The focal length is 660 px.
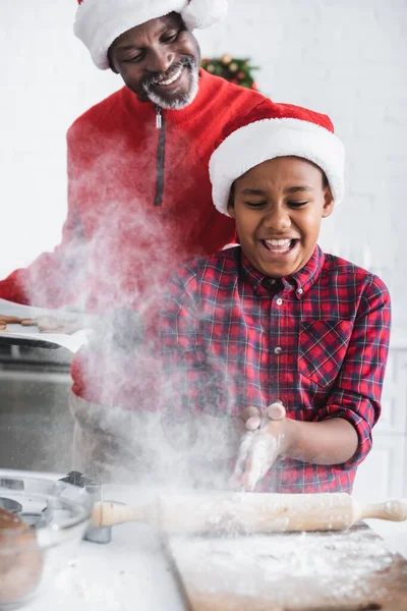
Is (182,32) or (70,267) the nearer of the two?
(182,32)

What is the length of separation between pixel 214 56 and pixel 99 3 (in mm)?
1971

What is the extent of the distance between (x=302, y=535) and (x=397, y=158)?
2.65 metres

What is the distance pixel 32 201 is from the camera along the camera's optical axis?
11.1 ft

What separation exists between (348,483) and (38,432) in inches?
77.7

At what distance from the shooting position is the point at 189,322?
1266 millimetres

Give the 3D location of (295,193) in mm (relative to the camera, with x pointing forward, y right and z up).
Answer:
(1161, 161, 195)

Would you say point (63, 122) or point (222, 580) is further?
point (63, 122)

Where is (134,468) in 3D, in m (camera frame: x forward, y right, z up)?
(1.39, -0.14, -0.34)

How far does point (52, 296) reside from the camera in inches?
68.3

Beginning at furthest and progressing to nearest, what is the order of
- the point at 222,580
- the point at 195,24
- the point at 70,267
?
1. the point at 70,267
2. the point at 195,24
3. the point at 222,580

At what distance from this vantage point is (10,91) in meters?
3.30

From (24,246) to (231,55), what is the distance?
140cm

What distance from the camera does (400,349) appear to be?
2412 mm

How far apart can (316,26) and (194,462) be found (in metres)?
2.65

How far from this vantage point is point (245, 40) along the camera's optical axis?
10.6ft

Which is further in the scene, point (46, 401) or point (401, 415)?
point (46, 401)

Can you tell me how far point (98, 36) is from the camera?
137 centimetres

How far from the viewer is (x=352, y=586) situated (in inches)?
28.9

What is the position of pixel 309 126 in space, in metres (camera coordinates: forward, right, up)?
(1.21, 0.19, 0.33)

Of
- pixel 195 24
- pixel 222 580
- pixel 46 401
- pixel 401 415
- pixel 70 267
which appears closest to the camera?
pixel 222 580

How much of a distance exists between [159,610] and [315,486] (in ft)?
1.80

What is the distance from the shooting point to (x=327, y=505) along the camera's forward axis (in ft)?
2.88
